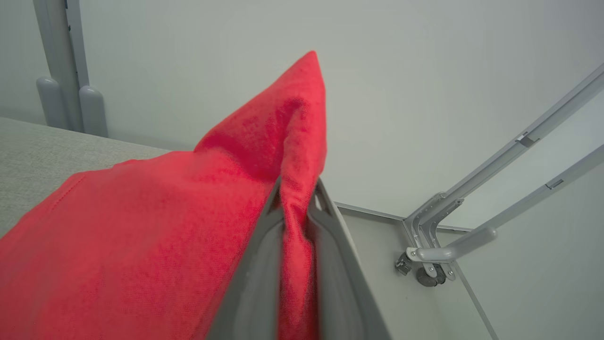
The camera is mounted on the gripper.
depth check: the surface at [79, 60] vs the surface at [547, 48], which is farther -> Of the surface at [79, 60] and the surface at [547, 48], the camera is farther from the surface at [547, 48].
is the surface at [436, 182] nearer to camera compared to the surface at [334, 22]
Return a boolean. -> False
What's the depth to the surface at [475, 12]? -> The depth of the surface at [475, 12] is 16.6 inches.
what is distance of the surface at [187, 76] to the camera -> From the lens, the surface at [187, 76] is about 17.3 inches away.
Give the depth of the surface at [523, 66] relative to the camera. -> The surface at [523, 66] has a depth from the camera of 19.6 inches.
